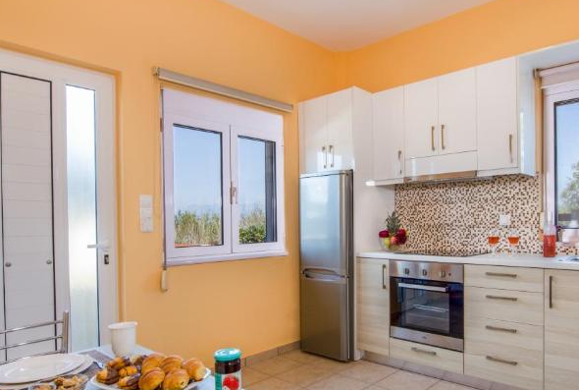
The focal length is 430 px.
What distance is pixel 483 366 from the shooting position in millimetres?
2776

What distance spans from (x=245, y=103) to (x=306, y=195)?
938 millimetres

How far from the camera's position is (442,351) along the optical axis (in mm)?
3019

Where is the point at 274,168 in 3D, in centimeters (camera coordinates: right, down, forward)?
(-11, -23, 402)

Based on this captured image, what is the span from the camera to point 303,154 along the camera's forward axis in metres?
4.13

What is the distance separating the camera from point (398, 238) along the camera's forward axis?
3804 millimetres

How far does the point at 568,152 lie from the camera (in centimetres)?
311

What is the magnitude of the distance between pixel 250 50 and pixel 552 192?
2774 millimetres

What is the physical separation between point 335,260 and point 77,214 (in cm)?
193

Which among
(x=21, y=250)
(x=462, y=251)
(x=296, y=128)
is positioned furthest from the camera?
(x=296, y=128)

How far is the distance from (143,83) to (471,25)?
105 inches

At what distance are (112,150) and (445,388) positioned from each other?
2870mm

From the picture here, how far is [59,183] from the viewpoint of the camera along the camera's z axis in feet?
9.51

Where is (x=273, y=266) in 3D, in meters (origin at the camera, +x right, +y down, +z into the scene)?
(-0.12, 0.66, 3.88)

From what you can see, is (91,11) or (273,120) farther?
(273,120)

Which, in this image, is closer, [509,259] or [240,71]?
[509,259]

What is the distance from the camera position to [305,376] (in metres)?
3.26

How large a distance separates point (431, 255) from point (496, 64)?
1.52 m

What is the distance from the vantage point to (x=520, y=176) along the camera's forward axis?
10.5 feet

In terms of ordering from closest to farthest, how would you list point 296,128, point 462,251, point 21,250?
point 21,250
point 462,251
point 296,128

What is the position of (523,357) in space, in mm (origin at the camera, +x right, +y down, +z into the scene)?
(1565, 1080, 2574)

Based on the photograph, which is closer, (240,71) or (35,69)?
(35,69)

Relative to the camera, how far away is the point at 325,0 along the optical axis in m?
3.66
